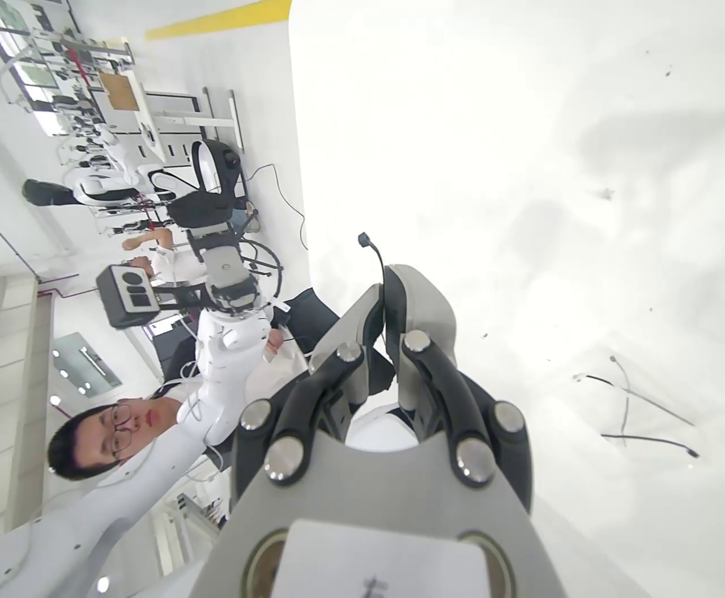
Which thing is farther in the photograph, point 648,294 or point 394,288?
point 648,294

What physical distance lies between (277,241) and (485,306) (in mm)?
2515

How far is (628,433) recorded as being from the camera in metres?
0.258

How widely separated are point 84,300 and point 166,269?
404.6cm

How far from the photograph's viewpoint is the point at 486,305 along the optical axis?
327 millimetres

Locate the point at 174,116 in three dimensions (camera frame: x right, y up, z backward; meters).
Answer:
(-1.692, 1.314, -2.039)

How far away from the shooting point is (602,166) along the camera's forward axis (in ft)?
0.680

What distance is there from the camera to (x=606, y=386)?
0.259 m

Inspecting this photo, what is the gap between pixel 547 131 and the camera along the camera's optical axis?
0.736 feet

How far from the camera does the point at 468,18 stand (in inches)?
9.36

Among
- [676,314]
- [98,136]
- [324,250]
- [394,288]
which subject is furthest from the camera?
[98,136]

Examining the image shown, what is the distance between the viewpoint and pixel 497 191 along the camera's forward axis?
0.889 ft

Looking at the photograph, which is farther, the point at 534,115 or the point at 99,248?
the point at 99,248

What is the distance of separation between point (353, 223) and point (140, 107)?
2.637 m

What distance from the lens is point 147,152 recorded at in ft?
7.327

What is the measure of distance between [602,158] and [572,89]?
6.1 cm

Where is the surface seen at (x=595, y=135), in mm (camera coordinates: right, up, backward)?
(170, 117, -204)
